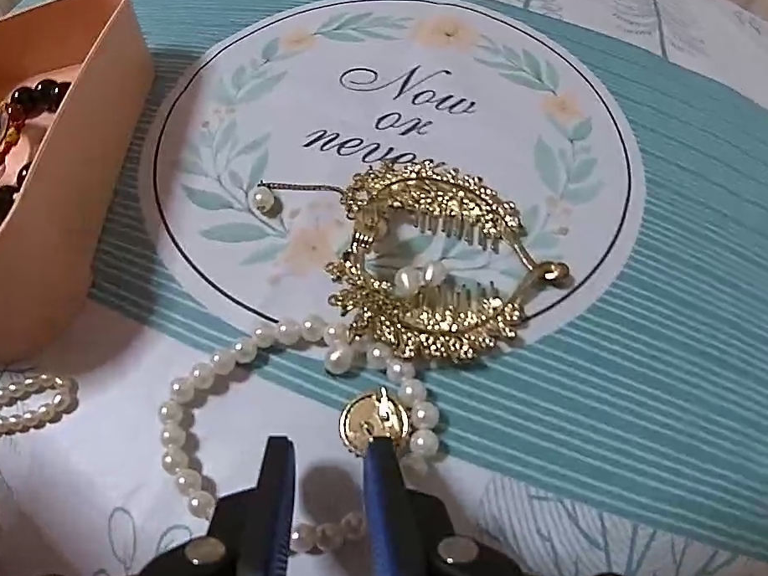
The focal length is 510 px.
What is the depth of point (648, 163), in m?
0.173
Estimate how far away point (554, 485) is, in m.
0.128
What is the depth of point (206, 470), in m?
0.139
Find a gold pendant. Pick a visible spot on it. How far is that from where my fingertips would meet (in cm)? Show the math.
Where the fingertips would meet: at (331, 459), depth ≈ 12.9 cm
Gold pendant: at (374, 412), depth ≈ 14.1 cm
Ahead = object depth - fingertip depth = 14.1 - 12.9 = 1.2 cm
Right of the fingertips ≈ 1.2 cm
Down from the fingertips ≈ -1.0 cm
Total distance = sqrt(ahead^2 + right^2 + down^2) = sqrt(1.2^2 + 1.2^2 + (-1.0)^2) = 2.0 cm
